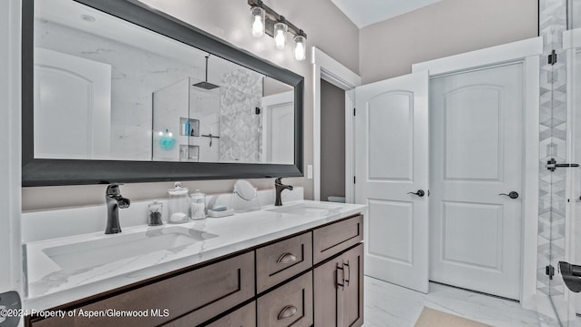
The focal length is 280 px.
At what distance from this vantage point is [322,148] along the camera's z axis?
3536mm

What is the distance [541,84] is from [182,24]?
258 cm

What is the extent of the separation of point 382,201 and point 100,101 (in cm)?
242

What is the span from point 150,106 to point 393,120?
2175 mm

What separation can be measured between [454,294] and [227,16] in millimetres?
2797

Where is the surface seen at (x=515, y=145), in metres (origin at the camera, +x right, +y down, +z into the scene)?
(1.87, -0.15, 2.28)

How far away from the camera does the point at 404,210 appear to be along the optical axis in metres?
2.58

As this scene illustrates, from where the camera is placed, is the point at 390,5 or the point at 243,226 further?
the point at 390,5

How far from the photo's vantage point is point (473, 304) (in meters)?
2.23

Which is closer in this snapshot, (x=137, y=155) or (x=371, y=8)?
(x=137, y=155)

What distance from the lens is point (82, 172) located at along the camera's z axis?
988mm

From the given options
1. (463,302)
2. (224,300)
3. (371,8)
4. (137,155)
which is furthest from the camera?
(371,8)

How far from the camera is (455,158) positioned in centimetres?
256

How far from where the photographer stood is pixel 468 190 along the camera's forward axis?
250 cm

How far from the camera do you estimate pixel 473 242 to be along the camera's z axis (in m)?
2.47

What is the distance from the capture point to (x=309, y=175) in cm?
222

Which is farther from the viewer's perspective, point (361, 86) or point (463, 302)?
point (361, 86)

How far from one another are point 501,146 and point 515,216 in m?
0.59

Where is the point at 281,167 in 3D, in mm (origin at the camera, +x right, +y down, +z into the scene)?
(-61, 25, 1928)

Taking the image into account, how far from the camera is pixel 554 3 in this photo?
1.90 metres

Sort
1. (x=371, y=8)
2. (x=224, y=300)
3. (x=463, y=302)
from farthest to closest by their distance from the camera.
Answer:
1. (x=371, y=8)
2. (x=463, y=302)
3. (x=224, y=300)

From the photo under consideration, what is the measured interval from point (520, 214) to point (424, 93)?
4.16 ft

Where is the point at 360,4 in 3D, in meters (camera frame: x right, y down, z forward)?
(0.66, -1.52, 2.62)
